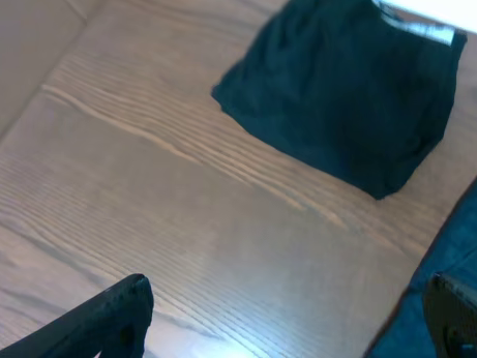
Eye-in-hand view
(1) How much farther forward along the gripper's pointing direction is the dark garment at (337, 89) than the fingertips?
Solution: 38.3 centimetres forward.
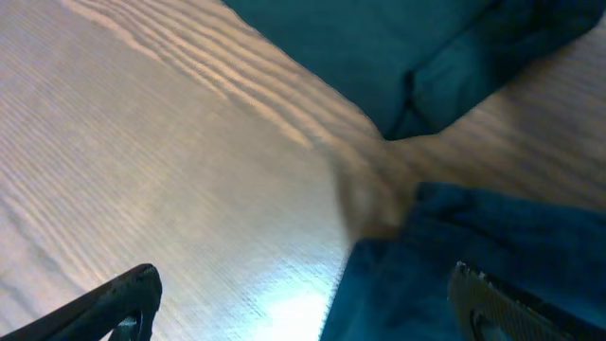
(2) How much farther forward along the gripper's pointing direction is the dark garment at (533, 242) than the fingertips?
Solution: 5.8 centimetres forward.
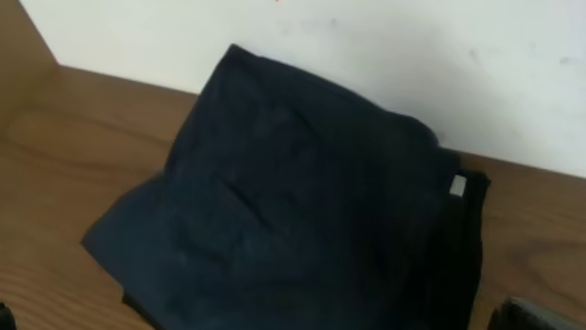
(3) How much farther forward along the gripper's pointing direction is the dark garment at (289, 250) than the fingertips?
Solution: 26.7 centimetres forward.
